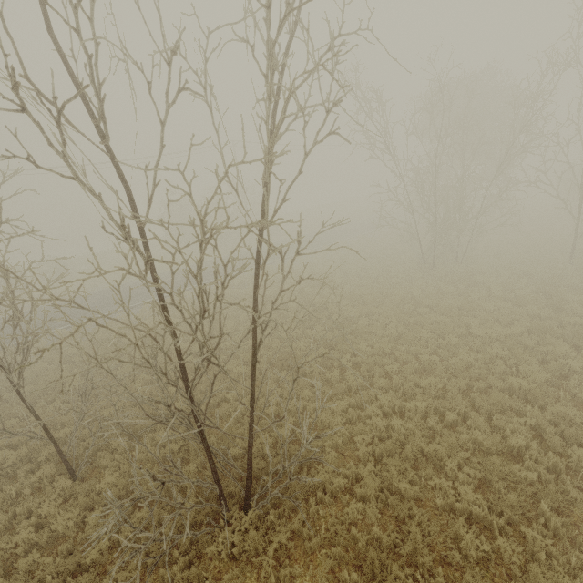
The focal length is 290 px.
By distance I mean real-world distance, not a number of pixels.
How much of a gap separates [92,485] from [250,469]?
4.85 m

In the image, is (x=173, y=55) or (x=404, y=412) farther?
(x=404, y=412)

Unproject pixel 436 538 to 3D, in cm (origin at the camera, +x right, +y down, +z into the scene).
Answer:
(291, 495, 584)

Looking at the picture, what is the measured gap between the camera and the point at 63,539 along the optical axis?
270 inches

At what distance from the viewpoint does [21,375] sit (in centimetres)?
675

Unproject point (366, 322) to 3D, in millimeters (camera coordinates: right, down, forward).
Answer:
(3537, 1479, 13719)

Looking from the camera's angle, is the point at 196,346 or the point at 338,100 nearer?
the point at 338,100

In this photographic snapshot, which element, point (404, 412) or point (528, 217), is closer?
point (404, 412)

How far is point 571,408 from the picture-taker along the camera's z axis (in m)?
7.61

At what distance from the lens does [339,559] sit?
230 inches

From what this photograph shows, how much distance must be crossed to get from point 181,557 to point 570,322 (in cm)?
1517

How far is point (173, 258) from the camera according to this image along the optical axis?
438cm

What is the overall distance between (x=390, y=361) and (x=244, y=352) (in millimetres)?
5993

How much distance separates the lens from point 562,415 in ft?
25.5

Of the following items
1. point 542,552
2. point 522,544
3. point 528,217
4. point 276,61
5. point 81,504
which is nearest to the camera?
point 276,61

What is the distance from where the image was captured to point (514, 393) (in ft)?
29.8

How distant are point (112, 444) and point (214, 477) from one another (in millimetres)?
4475

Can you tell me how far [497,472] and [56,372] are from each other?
55.3 feet

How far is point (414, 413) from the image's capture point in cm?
881

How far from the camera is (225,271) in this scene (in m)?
5.12

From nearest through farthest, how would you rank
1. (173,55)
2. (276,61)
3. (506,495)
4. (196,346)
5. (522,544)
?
(173,55) → (276,61) → (522,544) → (506,495) → (196,346)

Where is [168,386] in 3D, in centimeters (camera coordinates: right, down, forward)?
(-496, 385, 1180)

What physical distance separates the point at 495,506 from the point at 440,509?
42.3 inches
